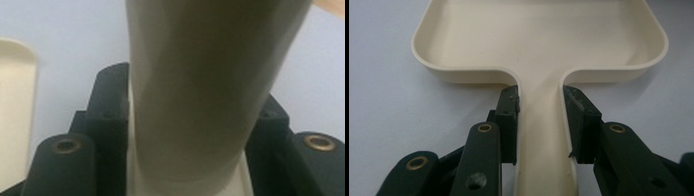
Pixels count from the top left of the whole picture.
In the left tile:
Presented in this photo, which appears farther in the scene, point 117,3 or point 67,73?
point 117,3

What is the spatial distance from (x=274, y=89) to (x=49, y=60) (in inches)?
5.59

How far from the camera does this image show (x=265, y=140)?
8.5 cm

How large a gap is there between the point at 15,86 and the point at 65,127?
3.8cm

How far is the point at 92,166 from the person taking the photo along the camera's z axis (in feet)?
0.220

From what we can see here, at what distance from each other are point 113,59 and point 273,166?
14.4 centimetres

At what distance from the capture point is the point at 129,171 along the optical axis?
8.1 cm

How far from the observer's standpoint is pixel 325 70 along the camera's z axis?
0.255m

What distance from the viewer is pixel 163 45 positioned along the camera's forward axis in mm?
53

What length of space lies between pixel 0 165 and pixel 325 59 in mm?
230

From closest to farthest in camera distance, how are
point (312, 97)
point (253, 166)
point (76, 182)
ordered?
point (76, 182)
point (253, 166)
point (312, 97)

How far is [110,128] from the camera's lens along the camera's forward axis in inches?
3.16

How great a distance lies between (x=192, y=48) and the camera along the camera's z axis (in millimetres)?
52

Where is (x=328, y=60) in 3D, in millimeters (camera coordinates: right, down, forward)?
(115, -28, 264)

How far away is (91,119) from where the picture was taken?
0.264 ft

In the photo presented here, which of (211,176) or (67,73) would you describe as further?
(67,73)

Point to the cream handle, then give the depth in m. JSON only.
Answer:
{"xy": [208, 24], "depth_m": 0.048}

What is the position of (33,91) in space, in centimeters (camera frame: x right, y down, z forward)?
(-7.5, -0.4, 18.0)
